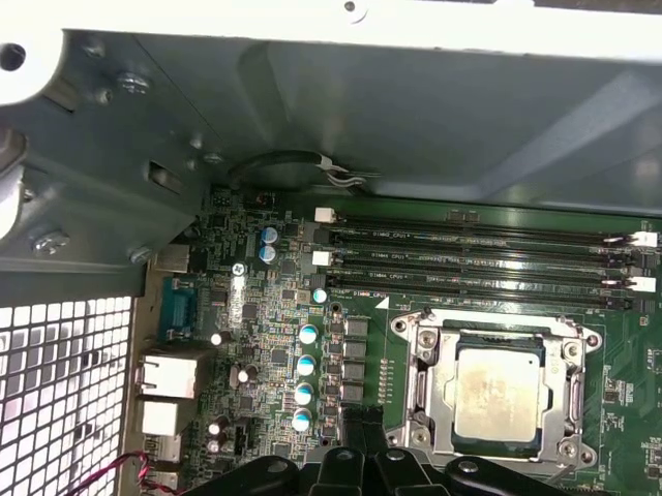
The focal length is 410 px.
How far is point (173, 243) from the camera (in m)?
0.191
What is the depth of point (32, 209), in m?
0.080
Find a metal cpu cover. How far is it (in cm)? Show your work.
Pixel: (500, 393)
Edge pixels: (407, 386), (583, 398)
Size in pixels = √((583 - 407)² + (398 - 386)²) = 176 px
Physical size ≈ 8.3 cm
Distance from the camera = focal length · physical size / size in pixels = 410 · 8.3 / 176 = 19.3 cm
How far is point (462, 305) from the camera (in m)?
0.202
